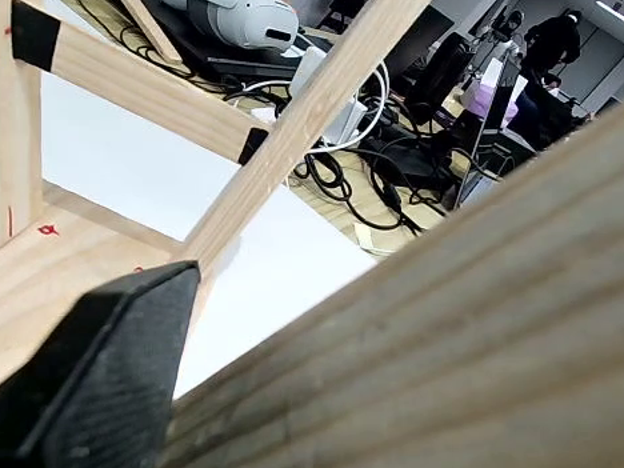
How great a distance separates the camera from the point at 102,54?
168mm

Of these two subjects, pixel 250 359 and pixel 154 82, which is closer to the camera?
pixel 250 359

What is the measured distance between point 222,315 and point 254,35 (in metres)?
0.43

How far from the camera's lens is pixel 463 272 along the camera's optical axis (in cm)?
6.1

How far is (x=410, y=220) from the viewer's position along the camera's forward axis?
0.48m

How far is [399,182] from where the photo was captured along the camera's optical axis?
0.55 m

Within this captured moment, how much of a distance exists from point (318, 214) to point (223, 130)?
0.21 metres

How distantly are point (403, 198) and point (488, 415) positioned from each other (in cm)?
48.6

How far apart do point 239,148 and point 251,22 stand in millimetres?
415

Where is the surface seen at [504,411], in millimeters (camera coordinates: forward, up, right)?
(55, -24, 27)

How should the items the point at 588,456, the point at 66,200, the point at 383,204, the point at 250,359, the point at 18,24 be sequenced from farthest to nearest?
the point at 383,204 → the point at 66,200 → the point at 18,24 → the point at 250,359 → the point at 588,456

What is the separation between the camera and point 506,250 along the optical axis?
0.06 meters

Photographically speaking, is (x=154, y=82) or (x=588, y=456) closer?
(x=588, y=456)

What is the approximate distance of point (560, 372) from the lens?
0.173 ft

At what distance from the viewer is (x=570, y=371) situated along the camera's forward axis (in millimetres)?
52

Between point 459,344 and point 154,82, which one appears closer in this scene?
point 459,344

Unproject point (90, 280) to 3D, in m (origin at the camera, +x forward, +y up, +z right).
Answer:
(0.212, -0.025, -0.116)

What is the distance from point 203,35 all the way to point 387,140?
0.30 meters

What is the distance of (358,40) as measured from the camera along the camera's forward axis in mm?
172

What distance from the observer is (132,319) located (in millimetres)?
66

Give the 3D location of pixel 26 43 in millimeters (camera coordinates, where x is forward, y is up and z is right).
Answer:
(163, 75, -113)

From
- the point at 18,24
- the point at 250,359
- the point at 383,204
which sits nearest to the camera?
the point at 250,359
